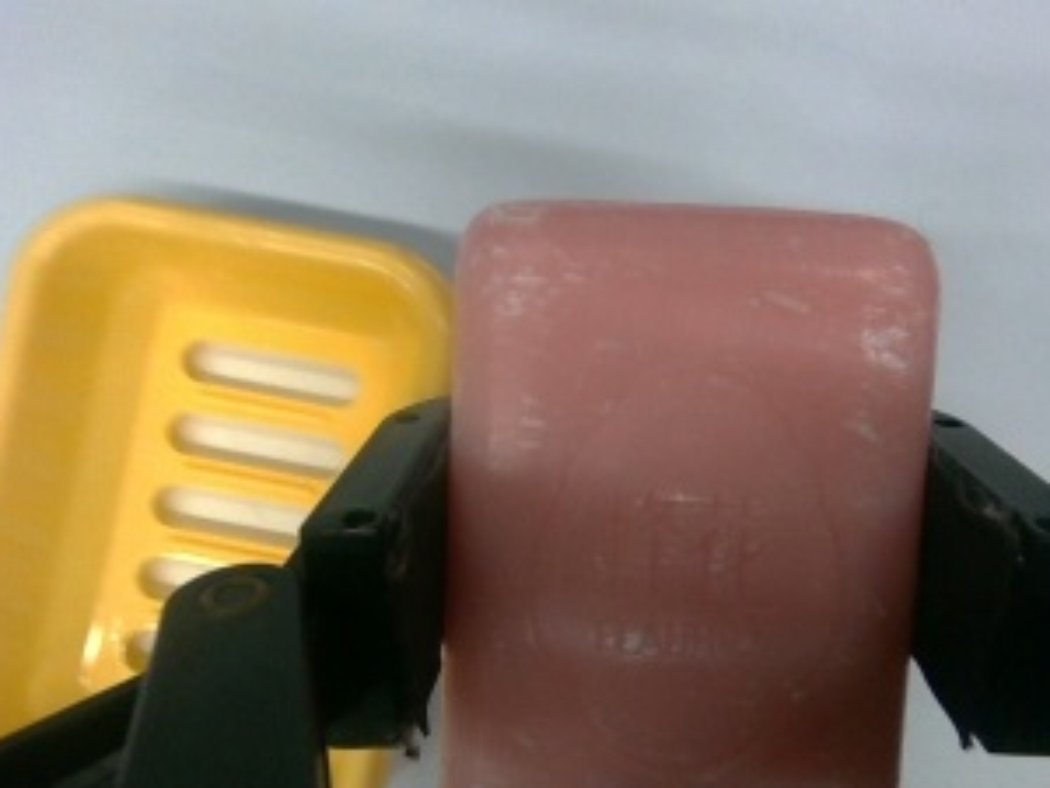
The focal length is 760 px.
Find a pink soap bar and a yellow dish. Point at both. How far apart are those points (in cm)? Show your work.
Pink soap bar: pixel (691, 394), depth ≈ 6.9 cm
Yellow dish: pixel (218, 341), depth ≈ 17.9 cm
Offset in the image plane ≈ 9.8 cm
Depth offset = 17.9 - 6.9 = 11.0 cm
Total distance = sqrt(offset in the image plane^2 + depth offset^2) = sqrt(9.8^2 + 11.0^2) = 14.7 cm
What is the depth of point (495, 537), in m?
0.07
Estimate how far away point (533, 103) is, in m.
0.20
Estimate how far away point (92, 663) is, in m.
0.17
